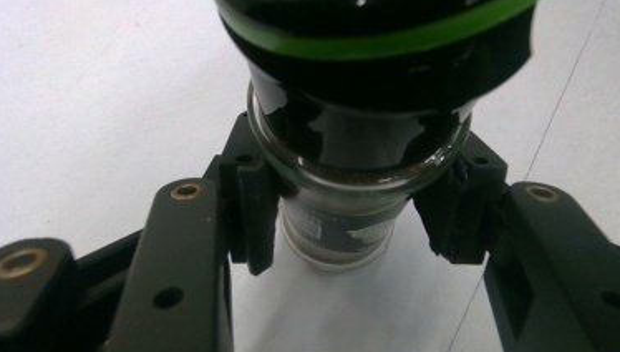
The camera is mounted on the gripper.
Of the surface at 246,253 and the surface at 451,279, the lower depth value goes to the surface at 246,253.
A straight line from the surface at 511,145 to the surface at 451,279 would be 6.5 cm long.
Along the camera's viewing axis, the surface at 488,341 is 11.9 cm out.
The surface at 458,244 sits 6.5 cm from the camera.
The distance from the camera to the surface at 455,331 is 12.0 cm.
